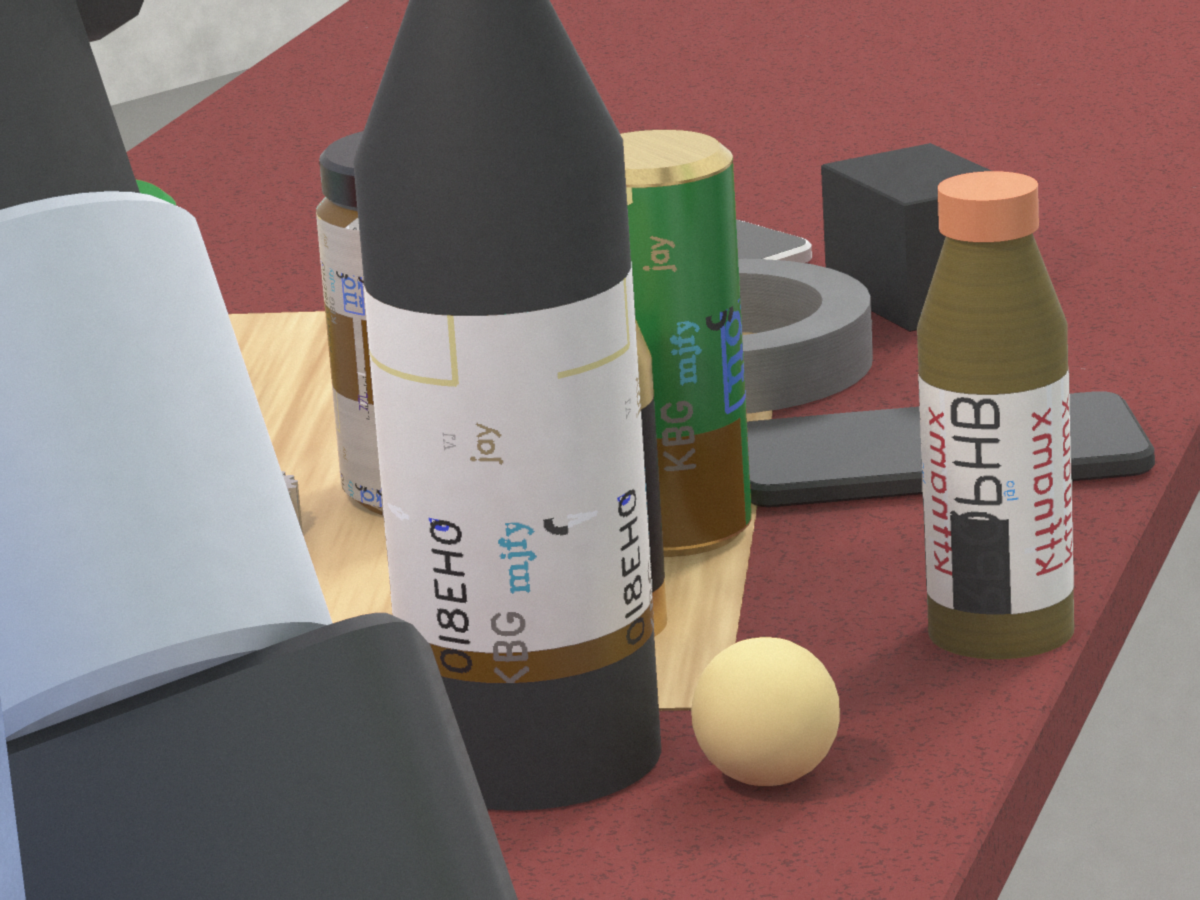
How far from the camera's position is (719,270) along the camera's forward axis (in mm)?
1303

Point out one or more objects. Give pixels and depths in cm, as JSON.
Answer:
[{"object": "ball", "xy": [765, 711], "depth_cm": 113.9}]

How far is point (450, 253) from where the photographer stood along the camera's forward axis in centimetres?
109.9

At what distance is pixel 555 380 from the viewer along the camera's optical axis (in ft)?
3.654

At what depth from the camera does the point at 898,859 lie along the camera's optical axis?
3.652 feet

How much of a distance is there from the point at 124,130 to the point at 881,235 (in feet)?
12.610

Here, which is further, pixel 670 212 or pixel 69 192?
pixel 670 212

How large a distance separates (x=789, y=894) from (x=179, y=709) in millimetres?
491

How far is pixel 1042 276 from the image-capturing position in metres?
1.211

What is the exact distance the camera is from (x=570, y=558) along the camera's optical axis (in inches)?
44.58

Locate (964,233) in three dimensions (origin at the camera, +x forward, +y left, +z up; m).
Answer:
(1.202, -0.109, 0.065)

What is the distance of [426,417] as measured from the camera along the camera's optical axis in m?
1.121

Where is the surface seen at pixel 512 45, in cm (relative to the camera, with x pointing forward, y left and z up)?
(109.5, 2.4, 11.0)

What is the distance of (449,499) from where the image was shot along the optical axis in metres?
1.127

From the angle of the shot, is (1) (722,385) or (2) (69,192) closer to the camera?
(2) (69,192)

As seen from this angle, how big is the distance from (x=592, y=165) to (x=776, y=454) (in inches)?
12.09

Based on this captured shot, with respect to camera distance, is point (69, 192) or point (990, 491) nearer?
point (69, 192)

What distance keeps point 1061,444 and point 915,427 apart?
0.619 feet
